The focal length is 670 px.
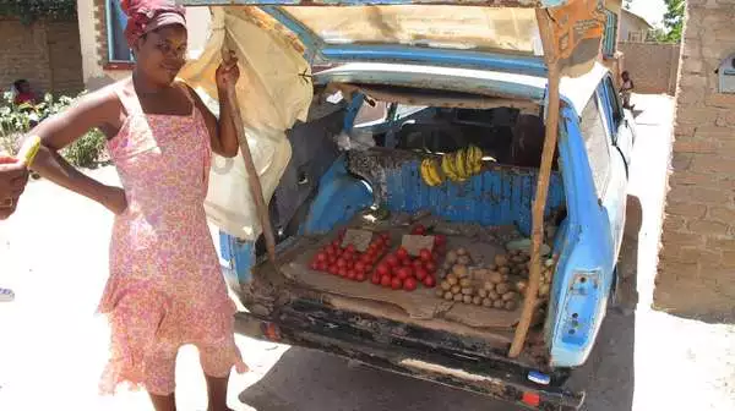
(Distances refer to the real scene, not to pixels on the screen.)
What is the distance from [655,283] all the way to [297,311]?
2714mm

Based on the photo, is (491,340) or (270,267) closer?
(491,340)

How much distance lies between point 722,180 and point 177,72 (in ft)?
11.7

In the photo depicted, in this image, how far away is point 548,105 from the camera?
108 inches

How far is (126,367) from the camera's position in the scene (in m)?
2.94

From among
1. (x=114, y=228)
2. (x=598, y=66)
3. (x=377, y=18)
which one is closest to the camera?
(x=114, y=228)

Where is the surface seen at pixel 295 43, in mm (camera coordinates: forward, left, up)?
(3518, 376, 852)

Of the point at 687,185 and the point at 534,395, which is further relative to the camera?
the point at 687,185

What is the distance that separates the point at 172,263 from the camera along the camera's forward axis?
2840 mm

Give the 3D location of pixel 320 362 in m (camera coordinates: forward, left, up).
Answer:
(4.22, 0.30, -0.99)

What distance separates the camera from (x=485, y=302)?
11.5 ft

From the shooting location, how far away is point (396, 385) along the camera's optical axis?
395 cm

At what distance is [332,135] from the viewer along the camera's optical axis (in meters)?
4.55

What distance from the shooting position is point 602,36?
8.89 ft

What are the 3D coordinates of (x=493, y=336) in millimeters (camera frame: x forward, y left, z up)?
(3158, -592, -620)

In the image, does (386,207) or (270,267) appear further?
(386,207)

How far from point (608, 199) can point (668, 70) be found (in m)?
19.4

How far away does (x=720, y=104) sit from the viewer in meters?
4.34

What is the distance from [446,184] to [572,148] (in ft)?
6.08

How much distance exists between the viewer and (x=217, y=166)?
11.6 ft

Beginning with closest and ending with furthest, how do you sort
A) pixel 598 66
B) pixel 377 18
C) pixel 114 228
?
pixel 114 228 → pixel 377 18 → pixel 598 66

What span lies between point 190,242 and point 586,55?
1.82 meters

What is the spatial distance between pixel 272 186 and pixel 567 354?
1.74m
